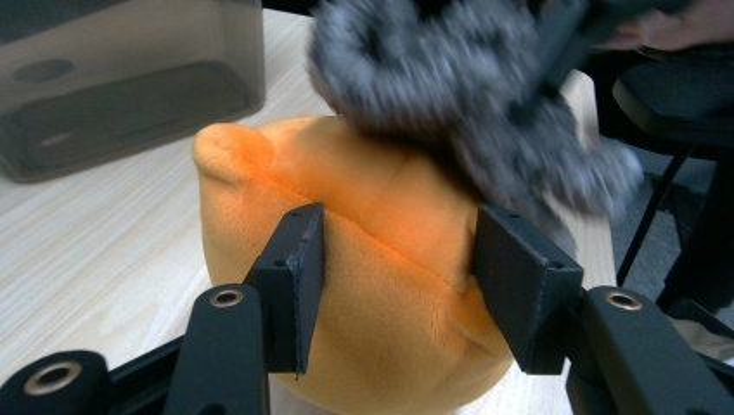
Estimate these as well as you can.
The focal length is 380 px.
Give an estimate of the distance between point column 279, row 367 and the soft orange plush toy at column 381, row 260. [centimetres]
That's roughly 3.3 cm.
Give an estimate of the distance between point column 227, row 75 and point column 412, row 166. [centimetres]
That's roughly 24.2 cm.
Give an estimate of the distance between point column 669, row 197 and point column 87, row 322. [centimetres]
That's roughly 158.9 cm.
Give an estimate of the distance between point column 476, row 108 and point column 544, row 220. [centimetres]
That's roughly 4.3 cm.
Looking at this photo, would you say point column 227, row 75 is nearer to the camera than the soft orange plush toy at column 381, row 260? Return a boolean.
False
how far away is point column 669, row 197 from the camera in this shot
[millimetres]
I'd estimate 1265 mm.
